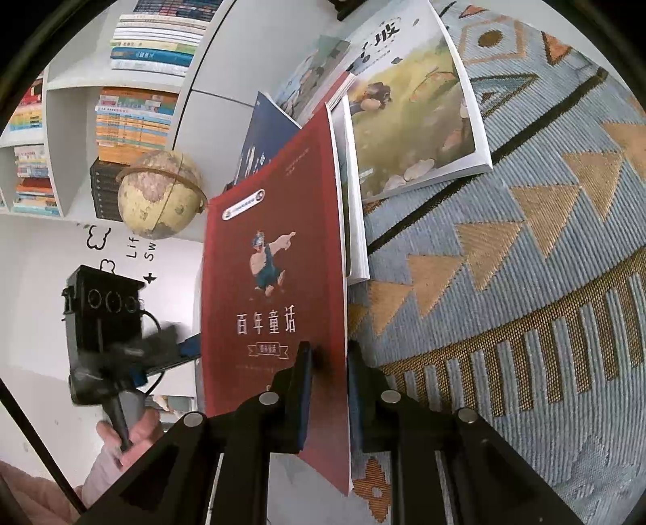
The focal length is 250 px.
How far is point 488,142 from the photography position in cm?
7.0

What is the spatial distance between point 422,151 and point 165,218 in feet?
1.478

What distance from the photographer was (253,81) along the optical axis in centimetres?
33.1

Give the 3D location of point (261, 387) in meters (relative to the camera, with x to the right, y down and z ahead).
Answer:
(-0.047, 0.074, 0.167)

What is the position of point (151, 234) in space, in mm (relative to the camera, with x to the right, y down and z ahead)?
(-342, -103, 393)

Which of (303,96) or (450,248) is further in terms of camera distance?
(303,96)

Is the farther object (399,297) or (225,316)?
(225,316)

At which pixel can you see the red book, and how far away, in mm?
[275,291], 164 mm

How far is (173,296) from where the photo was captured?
162.8 cm

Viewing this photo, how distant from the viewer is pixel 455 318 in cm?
8.3

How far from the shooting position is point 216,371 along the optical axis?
0.212 metres

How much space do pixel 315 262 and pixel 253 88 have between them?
436 mm

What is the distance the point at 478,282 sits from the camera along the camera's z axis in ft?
0.251

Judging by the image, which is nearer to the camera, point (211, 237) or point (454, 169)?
point (454, 169)

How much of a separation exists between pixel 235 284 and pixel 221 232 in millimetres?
59

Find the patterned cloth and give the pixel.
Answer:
(545, 283)

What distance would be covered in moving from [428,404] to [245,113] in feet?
1.772

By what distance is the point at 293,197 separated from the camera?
0.155m

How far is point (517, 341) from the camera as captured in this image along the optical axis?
0.062m

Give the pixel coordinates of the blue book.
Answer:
(259, 150)
